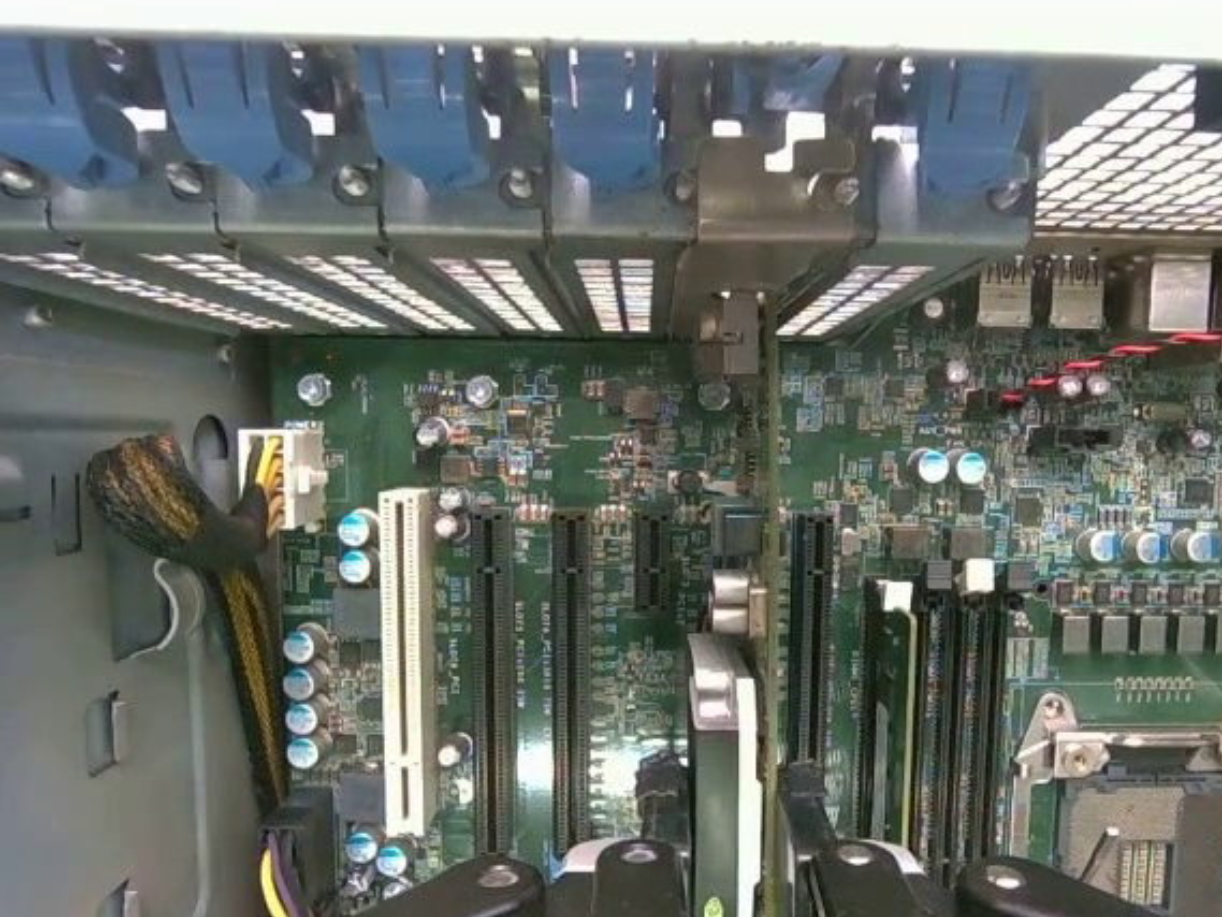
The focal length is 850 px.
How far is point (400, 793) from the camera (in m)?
0.208
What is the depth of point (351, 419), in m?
0.212
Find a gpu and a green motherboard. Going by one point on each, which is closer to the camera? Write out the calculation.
Gpu: pixel (731, 827), depth ≈ 13.9 cm
Green motherboard: pixel (602, 634), depth ≈ 21.9 cm
Depths: 13.9 < 21.9
Closer to the camera: gpu
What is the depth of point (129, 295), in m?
0.147
